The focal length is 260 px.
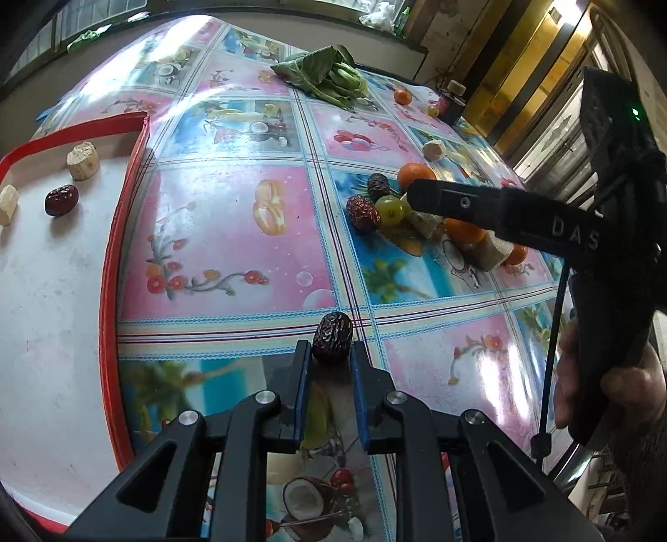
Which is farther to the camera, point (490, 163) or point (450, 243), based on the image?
point (490, 163)

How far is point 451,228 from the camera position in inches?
7.65

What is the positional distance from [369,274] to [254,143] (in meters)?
0.154

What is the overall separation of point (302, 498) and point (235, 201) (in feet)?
0.596

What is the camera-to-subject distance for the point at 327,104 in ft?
0.915

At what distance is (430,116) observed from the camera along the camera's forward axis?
39.3 centimetres

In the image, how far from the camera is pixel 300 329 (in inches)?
5.27

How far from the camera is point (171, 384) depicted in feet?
0.329

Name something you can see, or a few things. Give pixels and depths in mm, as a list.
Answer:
- patterned tablecloth [233,250]: 144 mm
- wrinkled red date [332,337]: 121 mm
- red tray [125,200]: 110 mm

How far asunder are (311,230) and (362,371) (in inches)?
4.02

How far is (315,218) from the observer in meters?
0.173

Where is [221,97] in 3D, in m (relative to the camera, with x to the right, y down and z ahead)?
(-0.131, -0.222, 0.230)

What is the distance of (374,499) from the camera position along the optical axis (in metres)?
0.097

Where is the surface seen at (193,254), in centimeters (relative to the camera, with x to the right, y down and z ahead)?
(-8.1, -1.6, 13.6)

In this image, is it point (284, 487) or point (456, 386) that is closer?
point (284, 487)

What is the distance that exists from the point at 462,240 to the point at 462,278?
0.106ft

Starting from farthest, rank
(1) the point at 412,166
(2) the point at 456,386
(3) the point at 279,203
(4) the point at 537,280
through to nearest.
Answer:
(4) the point at 537,280 > (1) the point at 412,166 > (3) the point at 279,203 > (2) the point at 456,386

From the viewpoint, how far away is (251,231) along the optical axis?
0.154 metres
